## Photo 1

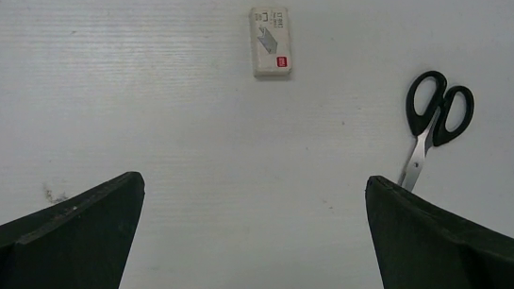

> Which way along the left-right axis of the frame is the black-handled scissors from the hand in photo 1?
right
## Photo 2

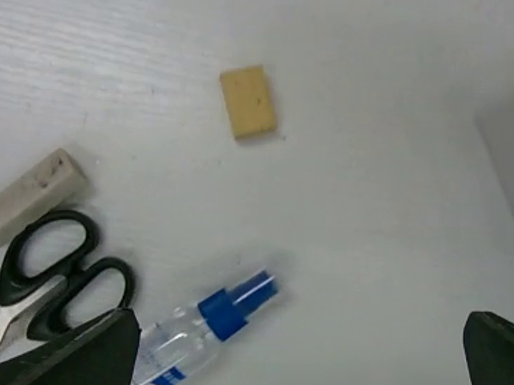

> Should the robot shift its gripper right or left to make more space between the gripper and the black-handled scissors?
right
